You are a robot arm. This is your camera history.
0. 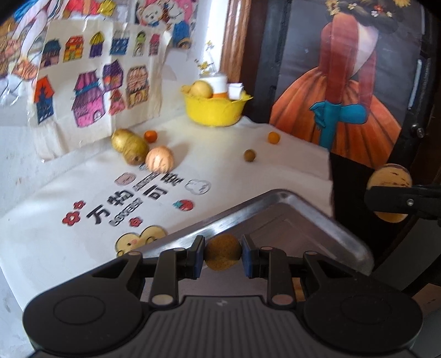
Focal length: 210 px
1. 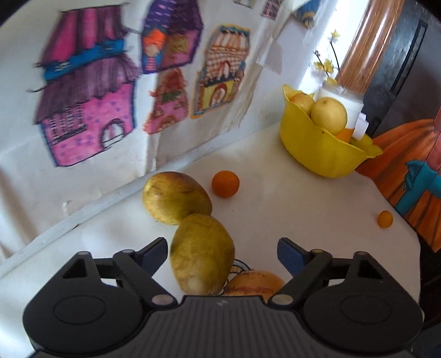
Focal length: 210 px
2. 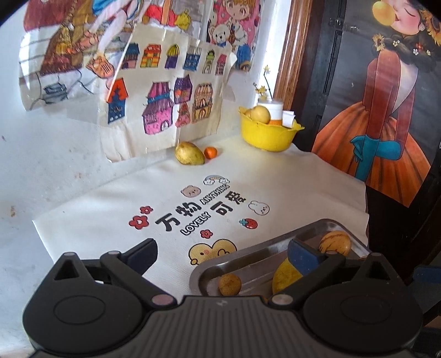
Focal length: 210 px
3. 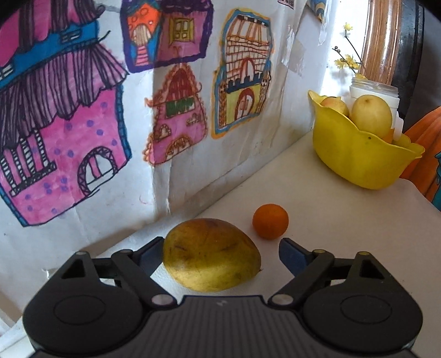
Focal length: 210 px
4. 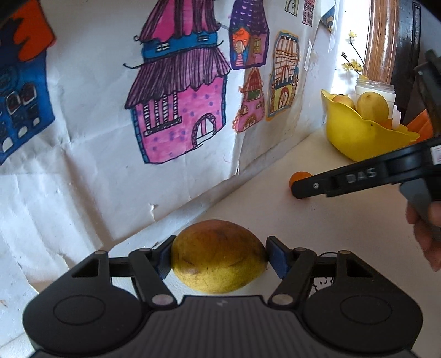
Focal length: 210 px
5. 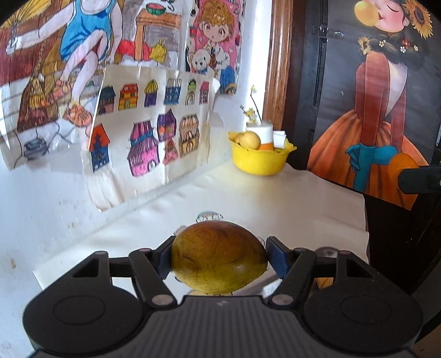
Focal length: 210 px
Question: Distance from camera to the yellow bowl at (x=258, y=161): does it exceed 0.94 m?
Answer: no

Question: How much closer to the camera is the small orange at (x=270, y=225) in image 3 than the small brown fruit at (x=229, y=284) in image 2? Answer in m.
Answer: 0.04 m

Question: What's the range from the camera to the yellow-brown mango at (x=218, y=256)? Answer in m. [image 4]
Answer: 0.11 m

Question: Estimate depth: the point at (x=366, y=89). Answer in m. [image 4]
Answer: 0.24 m

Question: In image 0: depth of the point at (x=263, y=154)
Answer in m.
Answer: 0.48 m

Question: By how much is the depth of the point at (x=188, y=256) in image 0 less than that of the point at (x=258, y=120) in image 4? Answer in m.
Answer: 0.08 m

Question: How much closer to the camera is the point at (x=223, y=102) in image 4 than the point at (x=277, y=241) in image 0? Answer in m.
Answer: 0.12 m

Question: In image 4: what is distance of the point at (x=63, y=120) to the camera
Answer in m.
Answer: 0.07 m

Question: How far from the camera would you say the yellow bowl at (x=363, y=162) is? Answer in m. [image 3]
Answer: 0.22 m

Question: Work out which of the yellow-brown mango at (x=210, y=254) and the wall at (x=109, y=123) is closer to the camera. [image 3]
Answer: the wall

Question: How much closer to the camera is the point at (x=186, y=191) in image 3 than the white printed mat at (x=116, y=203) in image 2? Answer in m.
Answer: 0.17 m

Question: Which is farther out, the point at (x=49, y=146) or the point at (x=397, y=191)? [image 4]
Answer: the point at (x=397, y=191)

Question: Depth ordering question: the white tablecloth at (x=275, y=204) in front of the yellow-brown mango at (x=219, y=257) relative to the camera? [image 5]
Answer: no

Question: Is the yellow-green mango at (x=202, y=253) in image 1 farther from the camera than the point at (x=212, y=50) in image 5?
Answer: no

